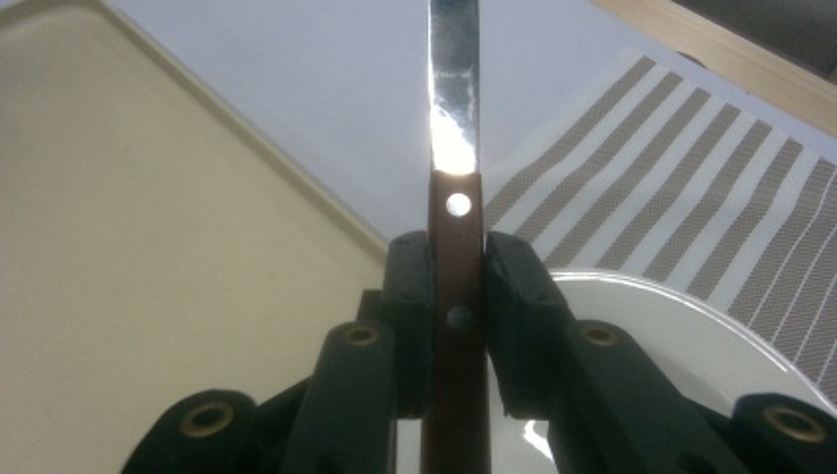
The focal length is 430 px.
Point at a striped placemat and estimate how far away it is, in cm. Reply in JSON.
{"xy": [676, 194], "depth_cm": 26.7}
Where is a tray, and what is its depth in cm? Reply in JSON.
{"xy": [186, 261], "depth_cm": 22.5}
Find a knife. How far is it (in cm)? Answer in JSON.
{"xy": [455, 427], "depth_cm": 7.9}
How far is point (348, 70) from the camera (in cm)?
30.3
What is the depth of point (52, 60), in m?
0.284
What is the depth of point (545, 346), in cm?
7.2
